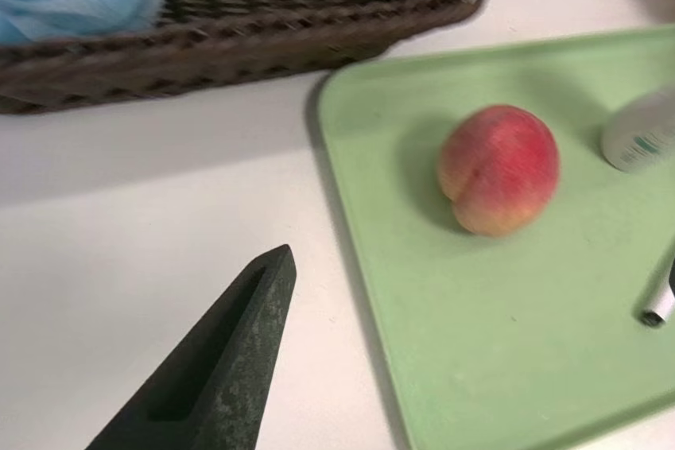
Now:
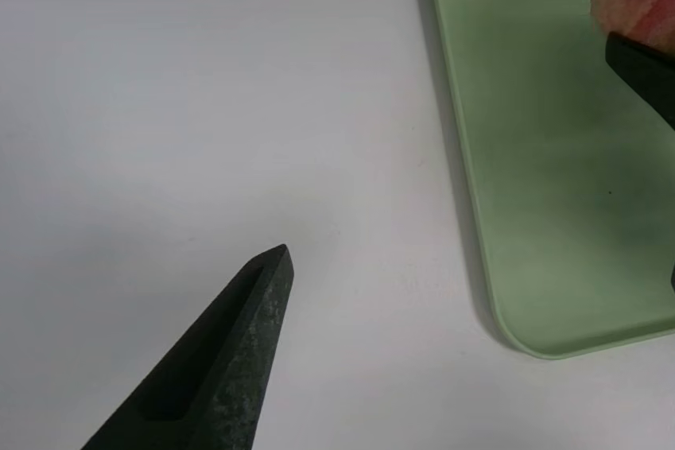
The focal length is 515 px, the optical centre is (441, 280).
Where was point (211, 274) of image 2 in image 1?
hidden
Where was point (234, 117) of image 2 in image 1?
[143, 289]
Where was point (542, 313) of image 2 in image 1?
[453, 439]
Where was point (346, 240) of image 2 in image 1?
hidden
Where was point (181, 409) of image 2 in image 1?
on the gripper
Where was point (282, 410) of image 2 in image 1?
out of view
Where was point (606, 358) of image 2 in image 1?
out of view
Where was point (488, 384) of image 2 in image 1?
out of view
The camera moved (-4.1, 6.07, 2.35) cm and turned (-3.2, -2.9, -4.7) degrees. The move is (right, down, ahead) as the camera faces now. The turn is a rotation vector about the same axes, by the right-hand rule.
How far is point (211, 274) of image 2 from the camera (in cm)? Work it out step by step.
In image 1: hidden, so can't triangulate
Depth by eye ≈ 25.4 cm
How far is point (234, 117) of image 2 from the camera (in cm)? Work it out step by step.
In image 1: (143, 289)
Lens distortion: small
With the camera's turn undone = (143, 289) rotated by (3.2, 2.9, 4.7) degrees = (178, 238)
Disparity in y = 238 - 117 = 121 px
Pixels from centre = 238 - 280 = -42 px
Depth = (focal length · move down - pixels from centre · move ahead) / disparity = (515 · 6.07 - (-42) · 2.35) / 121 = (3126.05 - (-98.7)) / 121 = 3224.75 / 121 = 26.7 cm
